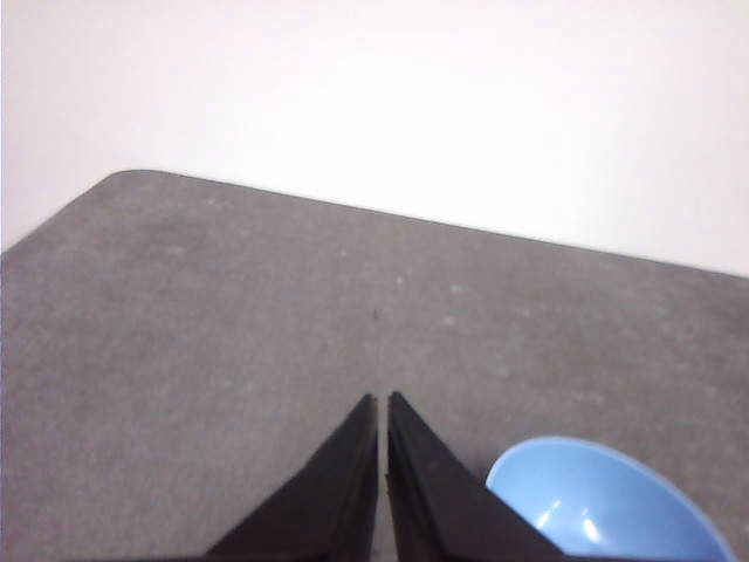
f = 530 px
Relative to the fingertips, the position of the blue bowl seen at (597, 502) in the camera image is lower.
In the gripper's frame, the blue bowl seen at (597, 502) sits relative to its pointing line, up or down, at 178 mm down.
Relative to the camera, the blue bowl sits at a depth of 337 mm.
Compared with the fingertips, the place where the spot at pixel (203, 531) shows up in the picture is lower.
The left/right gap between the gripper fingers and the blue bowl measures 134 mm to the right.
